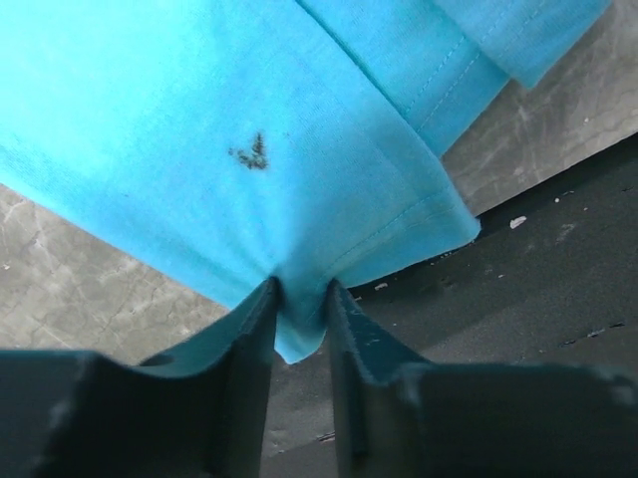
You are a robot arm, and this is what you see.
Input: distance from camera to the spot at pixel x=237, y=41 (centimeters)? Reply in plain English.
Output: In this image, the depth of the spot at pixel x=237, y=41 is roughly 10.0 cm.
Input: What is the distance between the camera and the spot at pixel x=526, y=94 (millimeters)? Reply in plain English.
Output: The spot at pixel x=526, y=94 is at a depth of 111 mm.
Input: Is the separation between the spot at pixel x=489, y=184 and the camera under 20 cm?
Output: Yes.
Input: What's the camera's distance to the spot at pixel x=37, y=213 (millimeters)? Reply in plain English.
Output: The spot at pixel x=37, y=213 appears at a camera distance of 140 mm.
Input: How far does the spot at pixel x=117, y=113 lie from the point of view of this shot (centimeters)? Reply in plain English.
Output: Along the camera's viewing axis, the spot at pixel x=117, y=113 is 11.2 cm out.
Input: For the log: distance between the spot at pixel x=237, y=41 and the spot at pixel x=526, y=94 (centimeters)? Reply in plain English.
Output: The 3D distance between the spot at pixel x=237, y=41 and the spot at pixel x=526, y=94 comes to 8.2 cm.
